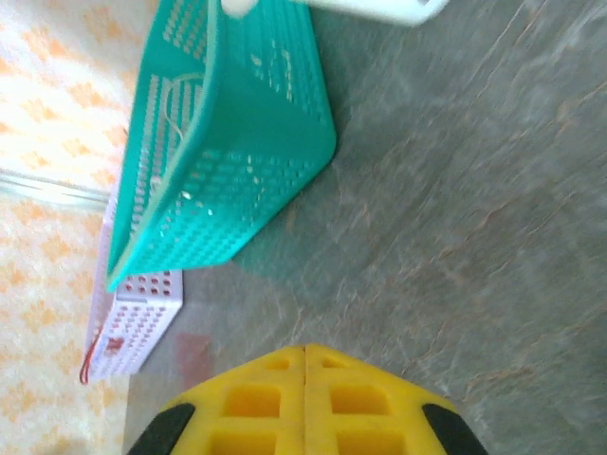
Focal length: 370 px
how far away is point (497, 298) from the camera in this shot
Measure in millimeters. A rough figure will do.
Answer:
146 mm.
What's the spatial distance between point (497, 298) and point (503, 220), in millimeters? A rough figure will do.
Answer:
31 mm.
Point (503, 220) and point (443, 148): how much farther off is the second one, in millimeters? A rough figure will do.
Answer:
32 mm.
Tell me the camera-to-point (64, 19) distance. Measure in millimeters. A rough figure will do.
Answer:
493 mm.
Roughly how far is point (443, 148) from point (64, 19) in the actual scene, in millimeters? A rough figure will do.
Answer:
556 mm.
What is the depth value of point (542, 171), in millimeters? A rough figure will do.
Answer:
141 mm.
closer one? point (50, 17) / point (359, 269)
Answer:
Point (359, 269).
